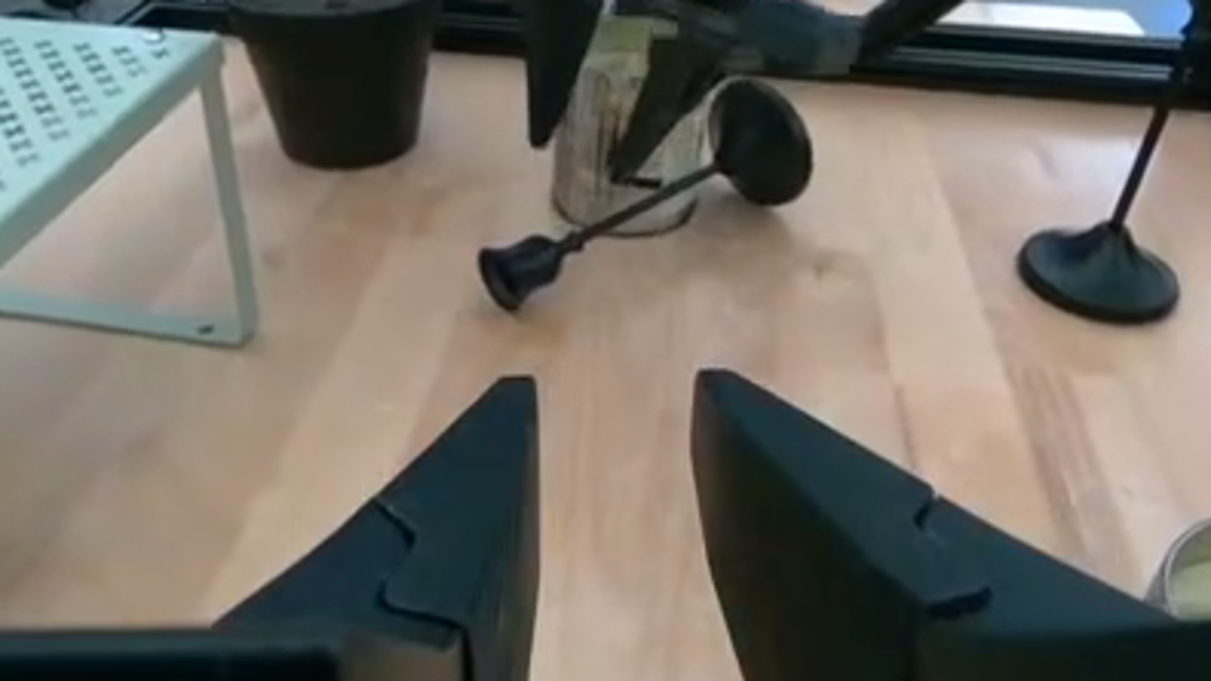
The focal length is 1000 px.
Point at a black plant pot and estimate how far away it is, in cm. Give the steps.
Location: (335, 59)
Endpoints: (249, 56), (427, 56)
Span in pixels = 427 - 249 = 178 px
Physical span ~ 9.4 cm
Distance = focal length * physical span / span in pixels = 1000 * 9.4 / 178 = 52.8 cm
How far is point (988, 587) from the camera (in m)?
0.061
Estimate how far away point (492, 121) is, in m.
0.612
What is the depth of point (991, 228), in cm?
51.2
